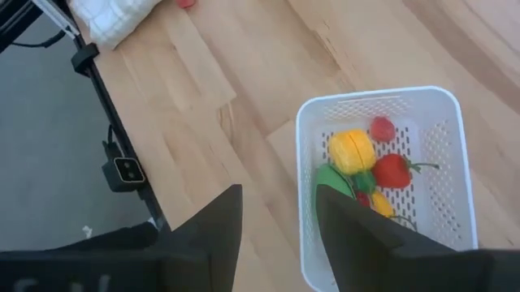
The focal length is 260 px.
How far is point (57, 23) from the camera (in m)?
0.49
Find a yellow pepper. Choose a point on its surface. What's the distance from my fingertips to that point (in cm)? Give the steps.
Where the fingertips would meet: pixel (283, 193), depth ≈ 10.9 cm
Yellow pepper: pixel (351, 148), depth ≈ 29.5 cm
Forward = object depth − fingertip depth = 29.5 − 10.9 = 18.6 cm
Right of the fingertips ≈ 9.5 cm
Down from the fingertips ≈ -1.8 cm
Total distance = √(forward² + right² + down²) = √(18.6² + 9.5² + (-1.8)²) = 21.0 cm
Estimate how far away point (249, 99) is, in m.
0.39
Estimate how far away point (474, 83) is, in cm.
30.8
